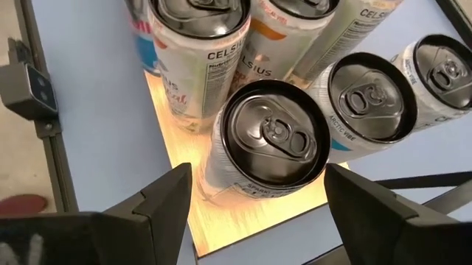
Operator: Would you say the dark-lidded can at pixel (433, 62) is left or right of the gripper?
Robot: right
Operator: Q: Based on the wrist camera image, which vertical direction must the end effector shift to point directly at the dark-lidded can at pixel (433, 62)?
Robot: up
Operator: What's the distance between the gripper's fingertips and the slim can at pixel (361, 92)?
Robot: 6.9 cm
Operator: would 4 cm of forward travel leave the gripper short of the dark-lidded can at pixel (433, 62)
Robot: yes
